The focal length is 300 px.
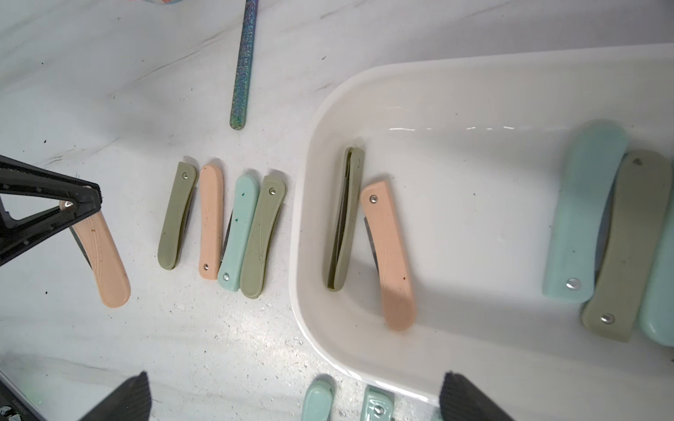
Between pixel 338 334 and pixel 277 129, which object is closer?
pixel 338 334

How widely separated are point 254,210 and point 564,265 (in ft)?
0.712

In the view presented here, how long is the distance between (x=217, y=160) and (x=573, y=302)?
284 mm

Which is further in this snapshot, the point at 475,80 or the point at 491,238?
the point at 491,238

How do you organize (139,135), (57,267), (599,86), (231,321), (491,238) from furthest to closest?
(57,267)
(139,135)
(231,321)
(491,238)
(599,86)

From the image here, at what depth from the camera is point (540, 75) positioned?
6.56 inches

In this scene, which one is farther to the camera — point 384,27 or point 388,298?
point 384,27

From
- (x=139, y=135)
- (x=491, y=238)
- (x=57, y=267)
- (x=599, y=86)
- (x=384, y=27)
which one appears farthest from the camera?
(x=57, y=267)

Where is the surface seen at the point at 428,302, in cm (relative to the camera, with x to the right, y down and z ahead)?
(6.3, 6.2, 22.4)

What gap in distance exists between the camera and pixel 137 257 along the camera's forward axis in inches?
11.55

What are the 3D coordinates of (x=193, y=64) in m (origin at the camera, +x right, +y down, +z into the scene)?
(-0.143, -0.134, 0.284)

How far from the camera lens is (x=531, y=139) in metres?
0.215

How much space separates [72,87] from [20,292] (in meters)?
0.264

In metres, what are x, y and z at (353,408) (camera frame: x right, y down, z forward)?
(0.012, 0.146, 0.236)

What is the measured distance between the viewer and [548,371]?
0.200 meters

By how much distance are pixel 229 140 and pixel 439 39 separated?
185 millimetres

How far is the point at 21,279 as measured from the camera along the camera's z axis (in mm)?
342

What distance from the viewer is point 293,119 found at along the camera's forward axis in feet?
0.843

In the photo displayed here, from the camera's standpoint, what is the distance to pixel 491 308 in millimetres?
215

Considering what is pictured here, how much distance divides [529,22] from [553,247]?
0.136 meters

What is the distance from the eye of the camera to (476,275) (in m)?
0.218

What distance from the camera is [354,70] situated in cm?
24.7
